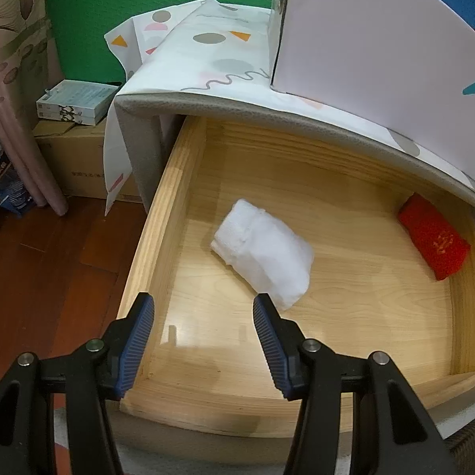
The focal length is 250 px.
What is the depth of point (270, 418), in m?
0.10
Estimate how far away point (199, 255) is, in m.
0.23
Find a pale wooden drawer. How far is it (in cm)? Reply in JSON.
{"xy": [163, 212], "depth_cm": 16.8}
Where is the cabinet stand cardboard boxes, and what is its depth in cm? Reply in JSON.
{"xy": [75, 157], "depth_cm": 48.5}
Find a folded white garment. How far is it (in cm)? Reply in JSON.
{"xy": [262, 254], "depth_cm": 19.0}
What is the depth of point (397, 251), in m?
0.23
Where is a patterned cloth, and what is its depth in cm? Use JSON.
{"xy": [207, 57], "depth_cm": 15.6}
